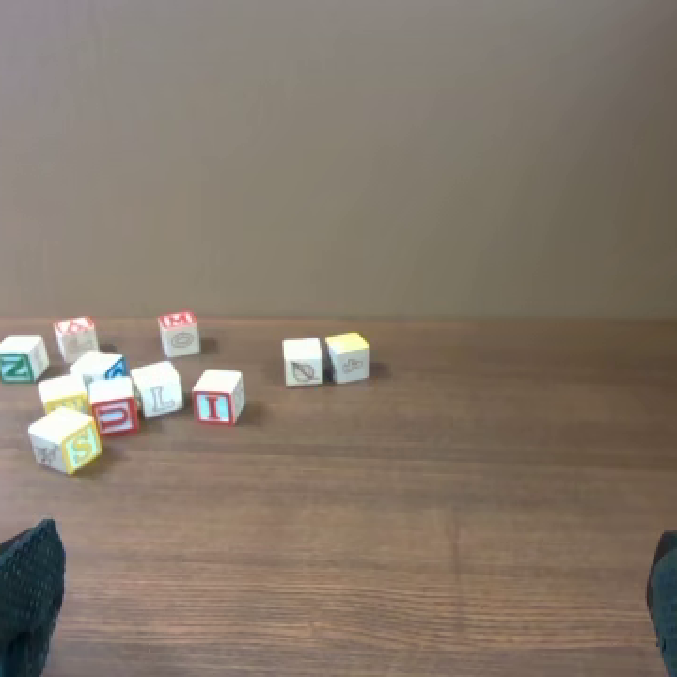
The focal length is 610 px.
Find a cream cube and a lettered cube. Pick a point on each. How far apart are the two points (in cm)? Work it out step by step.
Cream cube: pixel (157, 377), depth ≈ 46.0 cm
Lettered cube: pixel (64, 435), depth ≈ 39.3 cm
Difference in the image plane ≈ 5.1 cm
Depth difference = 46.0 − 39.3 = 6.7 cm
Total distance = √(difference in the image plane² + depth difference²) = √(5.1² + 6.7²) = 8.4 cm
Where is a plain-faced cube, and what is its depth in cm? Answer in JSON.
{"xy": [177, 326], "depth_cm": 55.0}
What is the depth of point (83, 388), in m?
0.45
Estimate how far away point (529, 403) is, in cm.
48.8
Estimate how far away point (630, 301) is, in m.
0.64
